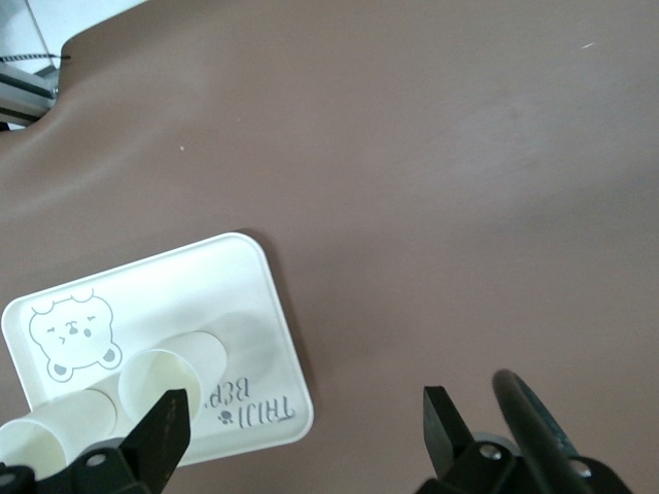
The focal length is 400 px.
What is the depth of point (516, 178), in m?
0.360
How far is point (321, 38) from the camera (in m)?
0.368
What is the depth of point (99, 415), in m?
0.373
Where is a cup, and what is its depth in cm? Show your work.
Pixel: (188, 360)
Opposite edges: (119, 377), (222, 375)
Apparent size = sqrt((222 - 119)^2 + (377 - 375)^2) = 103 px
True size ≈ 8.9 cm
Depth = focal length * true size / apparent size = 400 * 8.9 / 103 = 34.6 cm
